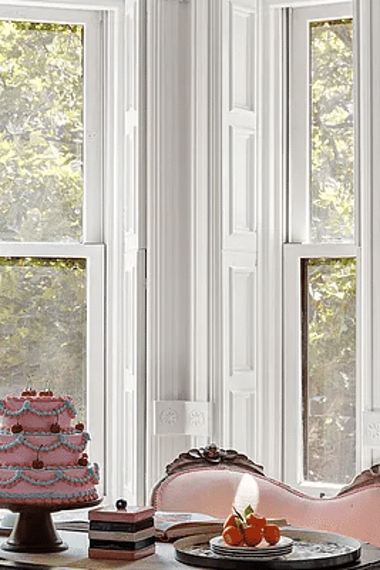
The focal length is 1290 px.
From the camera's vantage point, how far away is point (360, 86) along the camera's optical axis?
5141mm

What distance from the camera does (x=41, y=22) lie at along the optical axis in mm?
5773

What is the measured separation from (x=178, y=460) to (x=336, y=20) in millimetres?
2005

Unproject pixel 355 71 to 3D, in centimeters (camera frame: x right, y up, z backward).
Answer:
(66, 85, -517)

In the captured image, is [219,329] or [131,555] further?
[219,329]

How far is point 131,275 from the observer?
562cm

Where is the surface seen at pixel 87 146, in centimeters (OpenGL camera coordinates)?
(-46, 62, -582)

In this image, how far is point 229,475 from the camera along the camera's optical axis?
16.4 ft

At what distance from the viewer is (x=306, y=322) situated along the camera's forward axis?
18.4ft

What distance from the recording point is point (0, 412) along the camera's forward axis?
357cm

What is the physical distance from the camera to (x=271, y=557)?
330 centimetres

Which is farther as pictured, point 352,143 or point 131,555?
point 352,143

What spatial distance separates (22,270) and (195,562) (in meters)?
2.63

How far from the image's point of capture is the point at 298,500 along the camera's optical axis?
4.91m

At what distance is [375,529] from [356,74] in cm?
178

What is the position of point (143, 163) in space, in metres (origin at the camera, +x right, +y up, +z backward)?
(-0.20, 0.52, -5.56)

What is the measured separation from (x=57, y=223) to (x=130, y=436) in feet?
3.30

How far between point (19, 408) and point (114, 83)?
8.57 feet

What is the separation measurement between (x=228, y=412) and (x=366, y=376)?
0.68m

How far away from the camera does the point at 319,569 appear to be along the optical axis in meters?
3.25

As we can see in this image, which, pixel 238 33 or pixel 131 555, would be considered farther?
pixel 238 33
